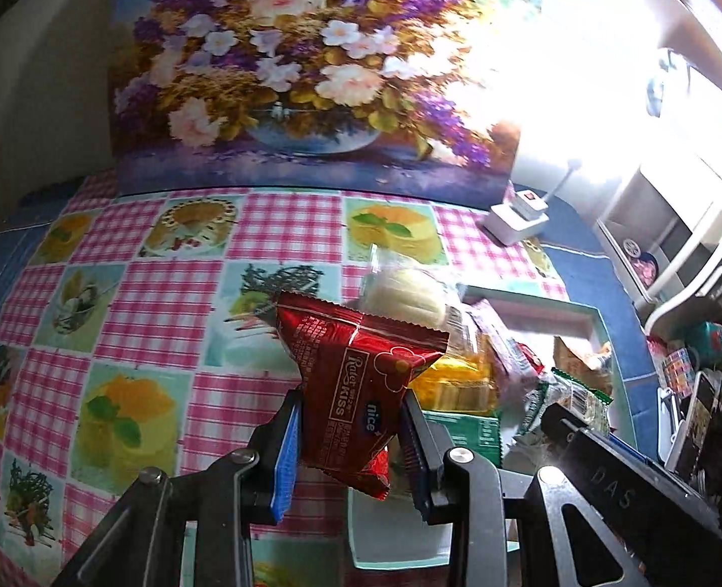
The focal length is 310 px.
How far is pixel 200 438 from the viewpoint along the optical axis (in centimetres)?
19.3

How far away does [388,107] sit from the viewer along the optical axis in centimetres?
33.8

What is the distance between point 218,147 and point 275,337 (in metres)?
0.278

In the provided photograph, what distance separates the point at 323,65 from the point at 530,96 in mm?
346

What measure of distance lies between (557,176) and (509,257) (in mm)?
314

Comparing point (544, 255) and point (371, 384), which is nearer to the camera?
point (371, 384)

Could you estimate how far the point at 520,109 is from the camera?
1.089ft

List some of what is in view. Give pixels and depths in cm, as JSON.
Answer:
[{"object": "white tray", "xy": [399, 542], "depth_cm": 16.4}, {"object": "red snack packet", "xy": [354, 376], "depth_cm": 11.3}]

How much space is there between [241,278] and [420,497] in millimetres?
267

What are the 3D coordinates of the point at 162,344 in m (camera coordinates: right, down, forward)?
(-0.179, 0.043, 0.234)

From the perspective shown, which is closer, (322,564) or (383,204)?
(322,564)

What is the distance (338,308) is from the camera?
13.3 cm

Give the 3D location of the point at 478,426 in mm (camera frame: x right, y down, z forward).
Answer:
(80, 87, 183)

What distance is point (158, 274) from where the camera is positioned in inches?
11.08

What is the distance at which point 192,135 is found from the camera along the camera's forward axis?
33.2 centimetres

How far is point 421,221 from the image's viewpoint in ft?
1.258

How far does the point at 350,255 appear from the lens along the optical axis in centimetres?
32.8

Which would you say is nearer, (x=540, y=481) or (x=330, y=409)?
(x=540, y=481)
